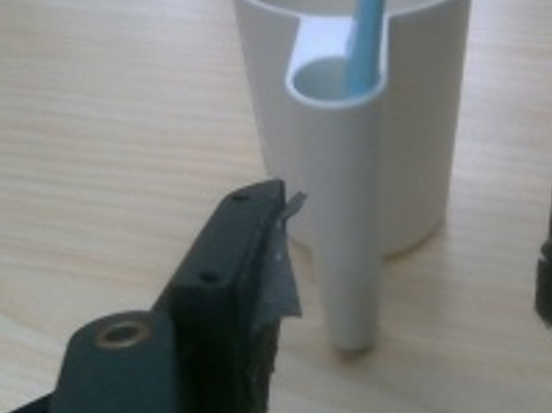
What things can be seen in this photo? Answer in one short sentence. A white cup with a side tube, a blue stick-like object, black gripper parts and a light wood-grain table.
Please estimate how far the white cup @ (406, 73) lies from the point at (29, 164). Approximately 0.200 m.
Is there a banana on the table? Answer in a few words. No, there isn't one.
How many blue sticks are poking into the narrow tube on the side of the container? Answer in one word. One
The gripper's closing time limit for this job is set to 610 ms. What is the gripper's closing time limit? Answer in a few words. 610 ms
